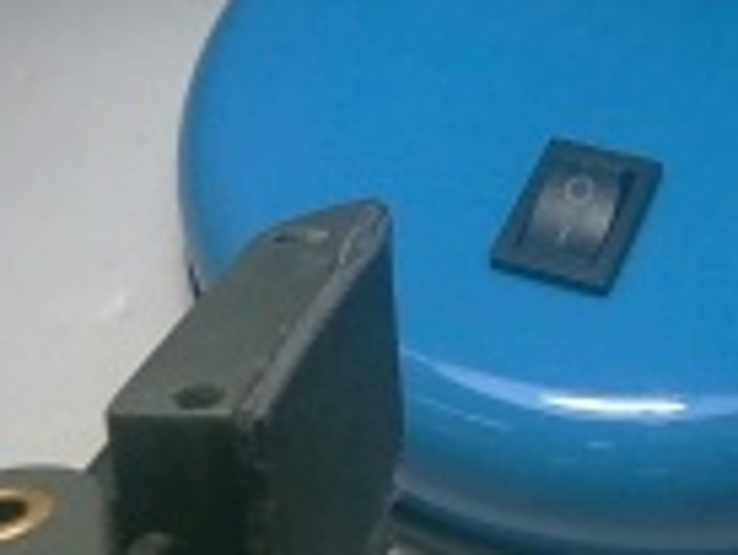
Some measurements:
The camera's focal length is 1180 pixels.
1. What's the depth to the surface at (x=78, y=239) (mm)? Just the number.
191
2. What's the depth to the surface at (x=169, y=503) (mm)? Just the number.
75
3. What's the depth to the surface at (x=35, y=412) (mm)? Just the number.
173
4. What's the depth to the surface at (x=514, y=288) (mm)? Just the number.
138
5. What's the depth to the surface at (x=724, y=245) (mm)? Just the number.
135
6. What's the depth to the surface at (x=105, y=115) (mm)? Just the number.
207
